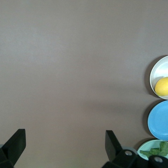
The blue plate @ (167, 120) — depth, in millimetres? roughly 662 millimetres
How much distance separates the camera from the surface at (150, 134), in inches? roughly 26.6 inches
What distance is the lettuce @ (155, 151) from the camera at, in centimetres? roughly 67.1 centimetres
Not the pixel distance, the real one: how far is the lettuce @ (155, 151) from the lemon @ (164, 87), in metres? roughly 0.321 metres
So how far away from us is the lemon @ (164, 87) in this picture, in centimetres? roughly 59.6 centimetres
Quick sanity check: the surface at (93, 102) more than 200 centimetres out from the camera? no
